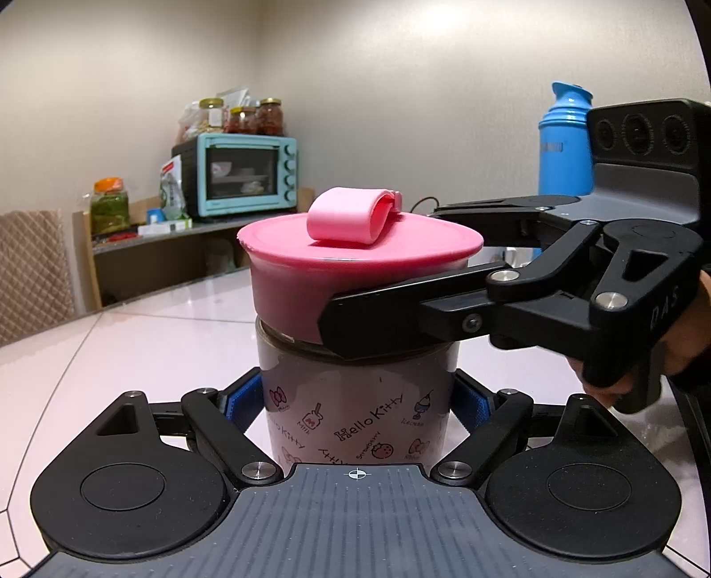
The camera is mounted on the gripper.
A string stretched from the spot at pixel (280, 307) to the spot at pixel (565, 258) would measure 3.2 inches.
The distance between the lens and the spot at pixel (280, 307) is 3.6 inches.
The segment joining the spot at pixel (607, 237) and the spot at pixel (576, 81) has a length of 37.9 inches.
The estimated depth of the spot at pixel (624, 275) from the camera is 2.5 inches.
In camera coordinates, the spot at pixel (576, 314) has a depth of 2.4 inches.
